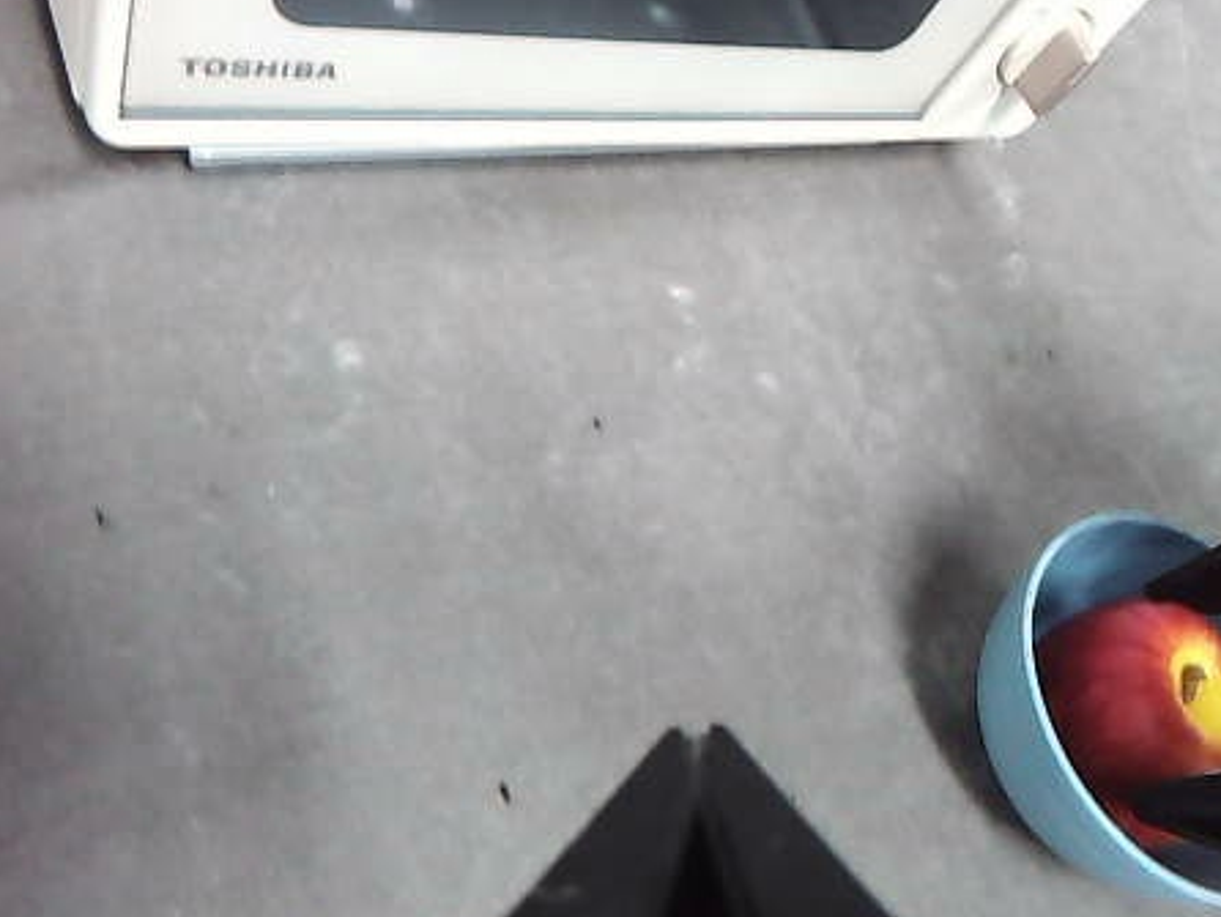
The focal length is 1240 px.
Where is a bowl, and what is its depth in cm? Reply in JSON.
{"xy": [1101, 557], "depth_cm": 40.9}
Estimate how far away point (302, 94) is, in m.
0.355
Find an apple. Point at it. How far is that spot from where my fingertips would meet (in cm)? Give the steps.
Where the fingertips would meet: at (709, 760), depth: about 12.3 cm
Apple: at (1156, 699), depth: about 36.1 cm
Ahead = object depth - fingertip depth = 36.1 - 12.3 = 23.8 cm
Right of the fingertips: about 13.1 cm
Down from the fingertips: about 3.9 cm
Distance = sqrt(ahead^2 + right^2 + down^2) = sqrt(23.8^2 + 13.1^2 + 3.9^2) = 27.4 cm
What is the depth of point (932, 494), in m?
0.449
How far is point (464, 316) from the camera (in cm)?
39.7
